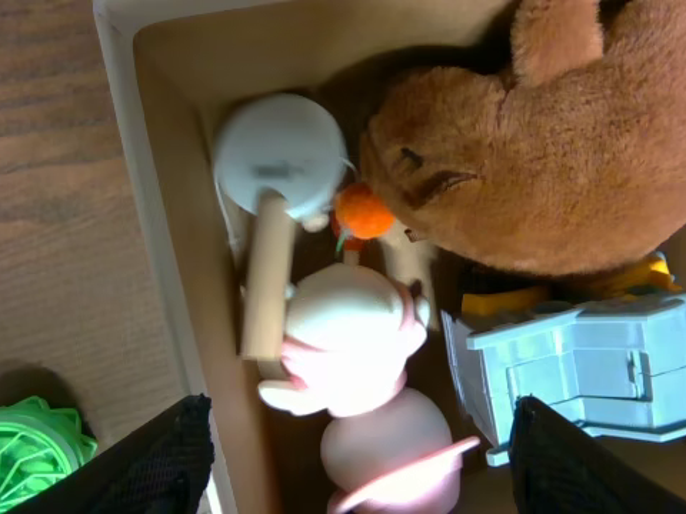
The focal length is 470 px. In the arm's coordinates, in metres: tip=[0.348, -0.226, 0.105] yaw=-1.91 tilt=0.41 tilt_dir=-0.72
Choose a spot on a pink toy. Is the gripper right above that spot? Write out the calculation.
Pink toy: pixel (358, 319)
Spot straight below the gripper: (318, 335)
Offset right in the picture ~ 0.014 m
Offset up in the picture ~ 0.006 m
Picture right, in the arm's axes = (cos(yaw), sin(yaw)) = (cos(-1.91), sin(-1.91)) = (-0.333, -0.943)
Picture up, in the arm's axes = (-sin(yaw), cos(yaw)) = (0.943, -0.333)
Move = offset right * picture right + offset up * picture up = 0.014 * (-0.333, -0.943) + 0.006 * (0.943, -0.333) = (0.001, -0.015) m
Target = tip + move = (0.348, -0.226) + (0.001, -0.015) = (0.349, -0.241) m
Distance to move = sqrt(0.001**2 + (-0.015)**2) = 0.015 m
Lined up (within 0.02 m)? 0.015 < 0.02, so yes
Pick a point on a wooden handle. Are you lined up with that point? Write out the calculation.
Wooden handle: pixel (275, 226)
Spot straight below the gripper: (318, 335)
Offset right in the picture ~ -0.015 m
Offset up in the picture ~ 0.038 m
Picture right, in the arm's axes = (cos(yaw), sin(yaw)) = (cos(-1.91), sin(-1.91)) = (-0.333, -0.943)
Picture up, in the arm's axes = (-sin(yaw), cos(yaw)) = (0.943, -0.333)
Move = offset right * picture right + offset up * picture up = -0.015 * (-0.333, -0.943) + 0.038 * (0.943, -0.333) = (0.041, 0.001) m
Target = tip + move = (0.348, -0.226) + (0.041, 0.001) = (0.389, -0.225) m
Distance to move = sqrt(0.041**2 + 0.001**2) = 0.041 m
Lined up (within 0.02 m)? 0.041 >= 0.02, so no
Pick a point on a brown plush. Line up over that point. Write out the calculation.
Brown plush: pixel (548, 173)
Spot straight below the gripper: (318, 335)
Offset right in the picture ~ 0.064 m
Offset up in the picture ~ 0.056 m
Picture right, in the arm's axes = (cos(yaw), sin(yaw)) = (cos(-1.91), sin(-1.91)) = (-0.333, -0.943)
Picture up, in the arm's axes = (-sin(yaw), cos(yaw)) = (0.943, -0.333)
Move = offset right * picture right + offset up * picture up = 0.064 * (-0.333, -0.943) + 0.056 * (0.943, -0.333) = (0.031, -0.079) m
Target = tip + move = (0.348, -0.226) + (0.031, -0.079) = (0.379, -0.305) m
Distance to move = sqrt(0.031**2 + (-0.079)**2) = 0.085 m
Lined up before the move (within 0.02 m)? 0.085 >= 0.02, so no
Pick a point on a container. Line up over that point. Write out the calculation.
Container: pixel (202, 54)
Spot straight below the gripper: (318, 335)
Offset right in the picture ~ -0.034 m
Offset up in the picture ~ 0.085 m
Picture right, in the arm's axes = (cos(yaw), sin(yaw)) = (cos(-1.91), sin(-1.91)) = (-0.333, -0.943)
Picture up, in the arm's axes = (-sin(yaw), cos(yaw)) = (0.943, -0.333)
Move = offset right * picture right + offset up * picture up = -0.034 * (-0.333, -0.943) + 0.085 * (0.943, -0.333) = (0.091, 0.004) m
Target = tip + move = (0.348, -0.226) + (0.091, 0.004) = (0.439, -0.222) m
Distance to move = sqrt(0.091**2 + 0.004**2) = 0.091 m
Lined up before the move (within 0.02 m)? 0.091 >= 0.02, so no
